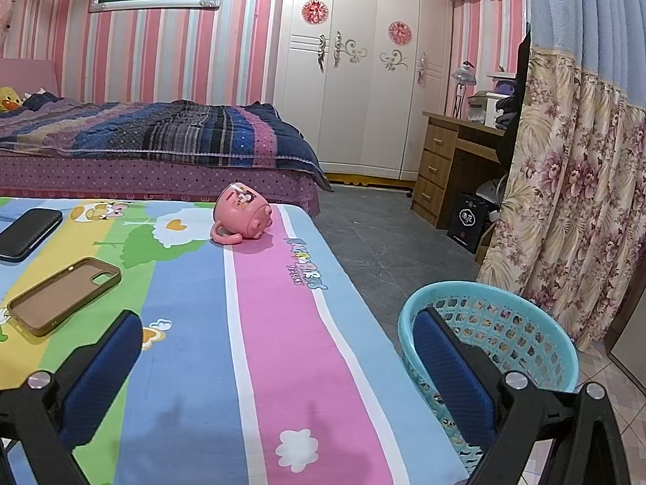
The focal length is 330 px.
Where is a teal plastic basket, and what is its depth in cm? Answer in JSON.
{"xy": [515, 332], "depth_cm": 36.8}
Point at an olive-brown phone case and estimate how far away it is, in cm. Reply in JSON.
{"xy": [52, 301], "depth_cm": 31.1}
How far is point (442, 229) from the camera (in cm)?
202.7
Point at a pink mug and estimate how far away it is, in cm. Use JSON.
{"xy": [243, 213], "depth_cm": 49.6}
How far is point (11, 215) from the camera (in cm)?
47.6
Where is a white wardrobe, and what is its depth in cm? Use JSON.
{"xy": [366, 19], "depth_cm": 232.0}
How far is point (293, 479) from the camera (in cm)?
17.8
